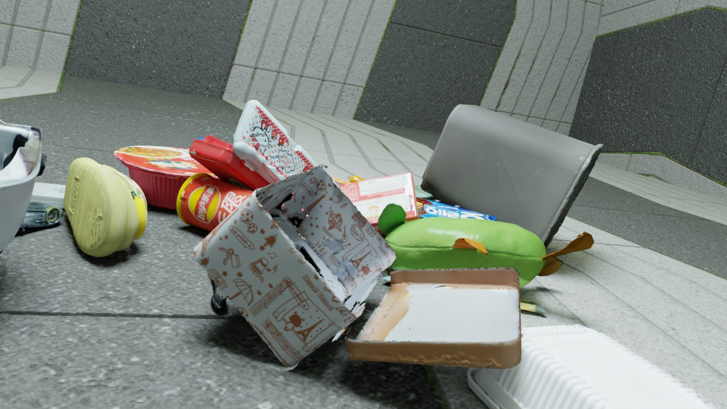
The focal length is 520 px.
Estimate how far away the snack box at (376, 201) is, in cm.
76.0
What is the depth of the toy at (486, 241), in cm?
64.6
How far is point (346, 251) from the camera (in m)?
0.401
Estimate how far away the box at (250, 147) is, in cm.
72.0
